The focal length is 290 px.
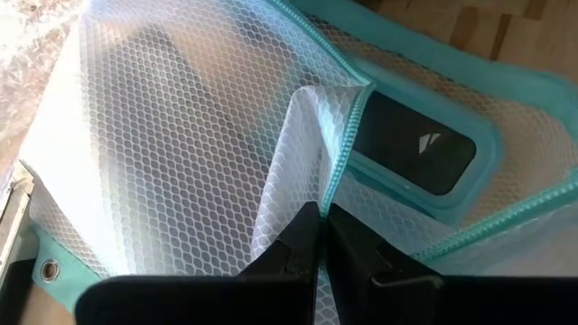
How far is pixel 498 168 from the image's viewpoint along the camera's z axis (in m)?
0.154

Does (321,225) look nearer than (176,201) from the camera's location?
Yes

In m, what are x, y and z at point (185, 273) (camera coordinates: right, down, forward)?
(-0.051, 0.052, 0.140)

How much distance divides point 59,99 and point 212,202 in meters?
0.118

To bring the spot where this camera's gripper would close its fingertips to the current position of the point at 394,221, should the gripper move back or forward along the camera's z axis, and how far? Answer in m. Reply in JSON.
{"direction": "forward", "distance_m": 0.036}

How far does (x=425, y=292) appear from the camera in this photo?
38 mm

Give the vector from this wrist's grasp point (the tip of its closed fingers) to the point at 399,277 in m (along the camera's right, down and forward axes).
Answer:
(0.011, 0.002, -0.054)

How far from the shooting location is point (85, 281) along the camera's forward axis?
0.540 feet

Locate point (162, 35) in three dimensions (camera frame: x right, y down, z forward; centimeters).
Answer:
(-8.0, -8.0, 18.0)

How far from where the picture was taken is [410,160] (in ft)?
0.524

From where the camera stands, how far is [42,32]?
197 millimetres

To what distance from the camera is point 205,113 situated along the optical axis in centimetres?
16.6

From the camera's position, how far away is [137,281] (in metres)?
0.035

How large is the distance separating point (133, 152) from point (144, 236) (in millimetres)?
46

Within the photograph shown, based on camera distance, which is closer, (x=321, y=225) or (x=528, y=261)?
(x=321, y=225)

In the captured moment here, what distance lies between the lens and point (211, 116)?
16.5 centimetres

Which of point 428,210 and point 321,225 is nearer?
point 321,225

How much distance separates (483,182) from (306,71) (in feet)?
0.370

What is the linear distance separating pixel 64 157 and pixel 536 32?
277 millimetres

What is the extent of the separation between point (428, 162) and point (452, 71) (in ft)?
0.182

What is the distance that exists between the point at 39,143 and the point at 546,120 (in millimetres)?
290

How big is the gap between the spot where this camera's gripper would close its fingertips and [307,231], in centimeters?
3.1

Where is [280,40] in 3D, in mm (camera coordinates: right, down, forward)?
(-6, -74, 172)

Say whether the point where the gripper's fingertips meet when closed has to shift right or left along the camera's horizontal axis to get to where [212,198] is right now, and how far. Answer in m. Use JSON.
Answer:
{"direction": "left", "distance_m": 0.051}

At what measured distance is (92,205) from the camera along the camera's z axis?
0.155 meters
